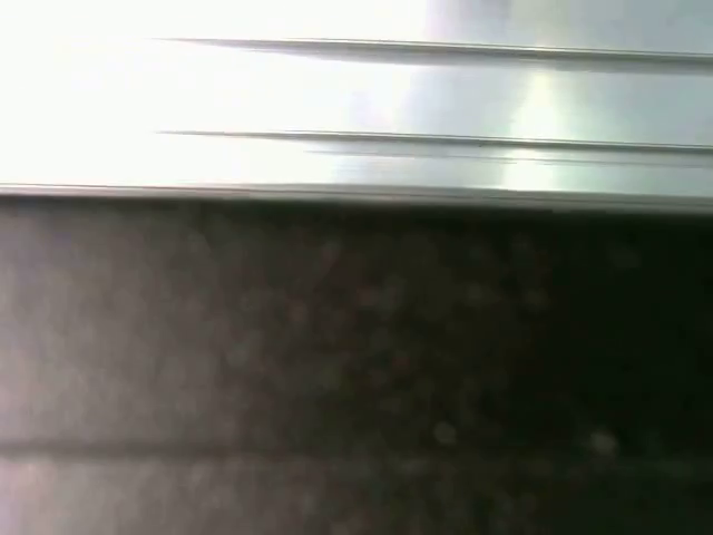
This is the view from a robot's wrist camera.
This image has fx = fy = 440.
Q: Please verify whether the lens is less than 0.3 m from the spot at pixel (305, 67).
A: Yes.
Q: Please verify whether the lens is less than 0.1 m from the spot at pixel (318, 25).
A: No.
Q: Please verify whether the lens is less than 0.1 m from the spot at pixel (618, 147).
A: No.
Q: Please verify whether the lens is less than 0.3 m from the spot at pixel (261, 48).
A: Yes.
Q: Please verify whether the lens is less than 0.09 m from the spot at pixel (707, 184).
A: No.
Q: Please verify whether the lens is less than 0.086 m from the spot at pixel (589, 122).
A: No.
Q: How far back from the lens is the spot at pixel (358, 25)? Reply in plain English.
A: The spot at pixel (358, 25) is at a depth of 0.180 m.
